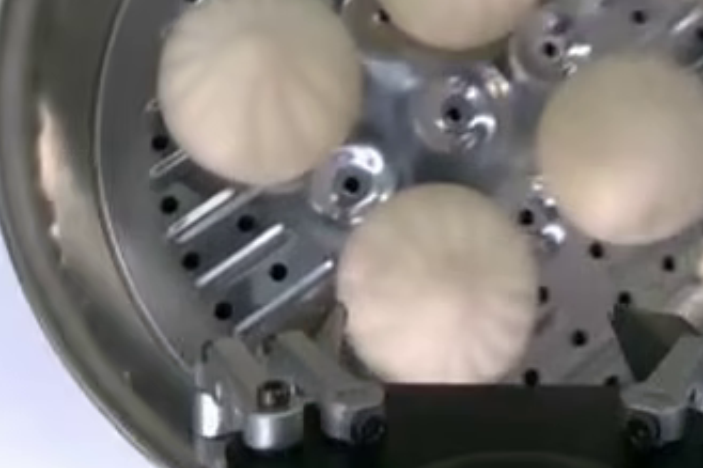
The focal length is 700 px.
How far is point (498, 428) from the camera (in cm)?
14.9
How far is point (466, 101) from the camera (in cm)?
29.5
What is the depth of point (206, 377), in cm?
16.7
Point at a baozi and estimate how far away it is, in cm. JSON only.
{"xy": [436, 283], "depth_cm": 23.1}
